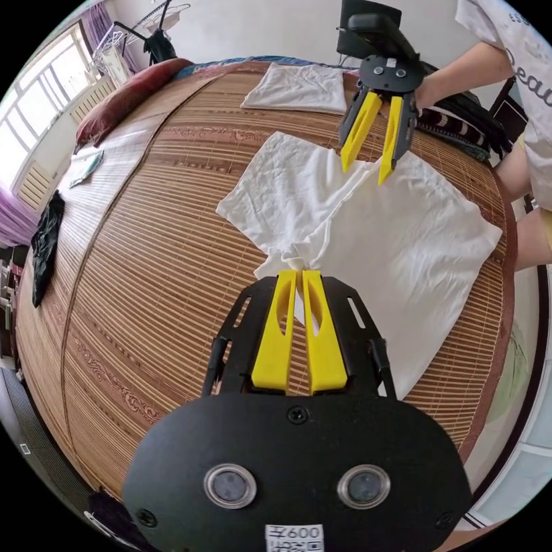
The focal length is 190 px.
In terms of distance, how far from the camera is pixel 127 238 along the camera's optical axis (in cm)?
38.6

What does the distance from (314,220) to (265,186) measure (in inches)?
5.10

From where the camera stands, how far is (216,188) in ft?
1.27

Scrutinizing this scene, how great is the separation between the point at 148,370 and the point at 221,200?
0.39 meters

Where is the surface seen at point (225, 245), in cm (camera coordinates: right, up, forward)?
(-9.7, 5.7, 35.4)

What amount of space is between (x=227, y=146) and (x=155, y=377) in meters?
0.55

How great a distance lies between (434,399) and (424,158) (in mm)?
555

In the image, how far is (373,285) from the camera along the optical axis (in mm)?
293

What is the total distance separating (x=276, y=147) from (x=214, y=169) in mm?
156

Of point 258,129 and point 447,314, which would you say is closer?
point 447,314

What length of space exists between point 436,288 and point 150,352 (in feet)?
1.86

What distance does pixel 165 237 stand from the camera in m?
0.37

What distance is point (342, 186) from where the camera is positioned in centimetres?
33.9

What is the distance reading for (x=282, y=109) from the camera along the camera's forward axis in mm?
407

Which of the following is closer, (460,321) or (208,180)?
(460,321)

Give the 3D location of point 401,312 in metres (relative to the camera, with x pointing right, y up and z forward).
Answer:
(0.214, -0.066, 0.275)

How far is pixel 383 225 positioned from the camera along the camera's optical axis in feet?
1.01

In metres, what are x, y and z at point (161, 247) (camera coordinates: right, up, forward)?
(-0.251, 0.060, 0.369)

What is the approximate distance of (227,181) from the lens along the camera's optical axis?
1.267 ft

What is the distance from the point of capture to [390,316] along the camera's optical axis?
27.9cm

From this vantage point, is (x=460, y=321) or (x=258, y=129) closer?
(x=460, y=321)
